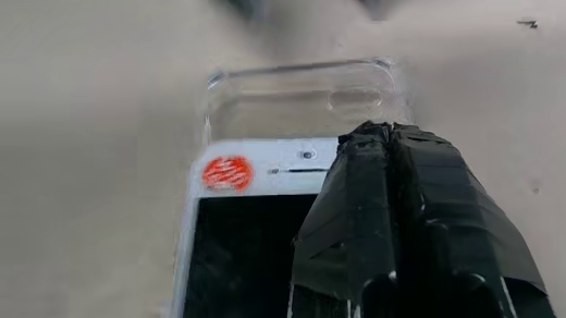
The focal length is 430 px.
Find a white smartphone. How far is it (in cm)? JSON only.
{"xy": [254, 190], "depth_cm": 10.8}
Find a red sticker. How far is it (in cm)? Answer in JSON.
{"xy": [224, 172], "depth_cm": 11.1}
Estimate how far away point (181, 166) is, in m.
0.122
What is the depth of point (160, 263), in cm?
10.7
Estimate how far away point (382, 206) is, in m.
0.063
